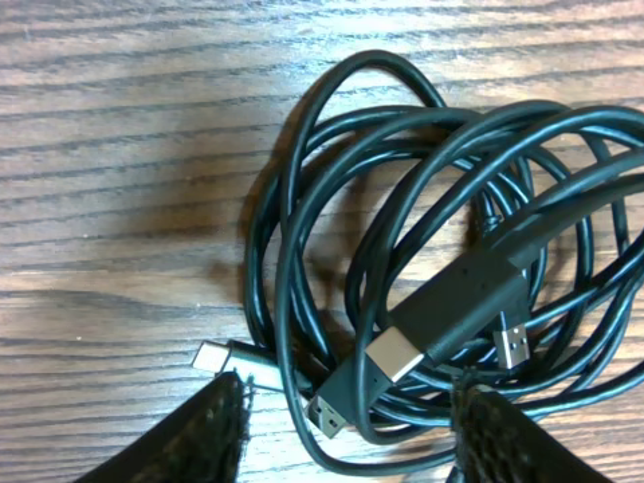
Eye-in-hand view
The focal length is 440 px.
[request] Distance of pixel (430, 336) from the lens, in inches? Just the number.
[reply] 2.8
[request] Distance of pixel (97, 358) from the lens, in inches? Just the number.
[reply] 5.4
[request] Distance of pixel (379, 188) from the lens, in inches? Just the number.
[reply] 5.4
